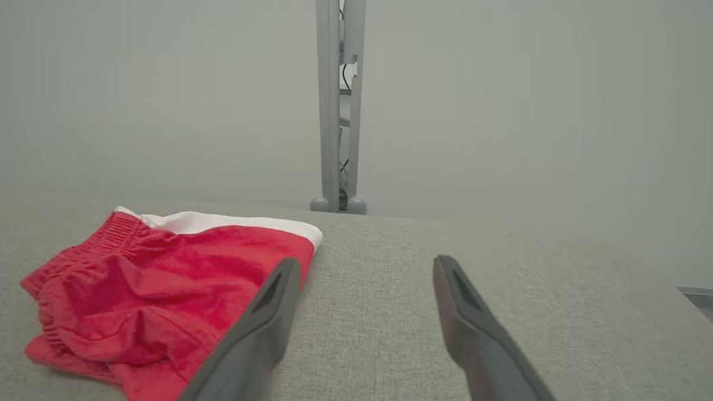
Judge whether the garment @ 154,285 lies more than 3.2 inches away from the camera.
yep
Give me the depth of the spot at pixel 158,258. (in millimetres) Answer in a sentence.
The range from the camera to the spot at pixel 158,258 is 238 millimetres.
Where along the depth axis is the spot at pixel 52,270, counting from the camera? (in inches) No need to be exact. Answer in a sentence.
Measured from the camera, the spot at pixel 52,270 is 8 inches away.
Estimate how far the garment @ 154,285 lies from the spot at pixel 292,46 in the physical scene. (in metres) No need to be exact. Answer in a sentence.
The segment joining the spot at pixel 292,46 and the garment @ 154,285 has a length of 0.46 metres.
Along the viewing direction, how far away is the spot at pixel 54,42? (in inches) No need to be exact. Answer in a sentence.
The estimated depth of the spot at pixel 54,42 from the camera is 22 inches.
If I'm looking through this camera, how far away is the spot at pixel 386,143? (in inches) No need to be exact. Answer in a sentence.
The camera sees the spot at pixel 386,143 at a depth of 24 inches.
